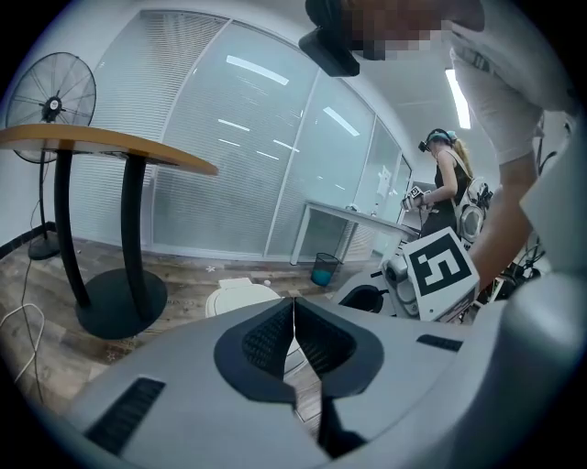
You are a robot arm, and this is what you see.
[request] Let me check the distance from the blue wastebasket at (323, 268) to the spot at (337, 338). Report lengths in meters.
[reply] 1.257 m
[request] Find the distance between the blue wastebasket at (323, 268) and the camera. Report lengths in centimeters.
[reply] 126.2 cm
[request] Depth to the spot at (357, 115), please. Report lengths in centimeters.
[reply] 135.9 cm
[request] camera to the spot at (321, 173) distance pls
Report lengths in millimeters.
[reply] 1401 mm
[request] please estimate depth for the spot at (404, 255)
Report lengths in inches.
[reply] 5.4 in
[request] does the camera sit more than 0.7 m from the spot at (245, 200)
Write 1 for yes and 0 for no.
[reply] 1
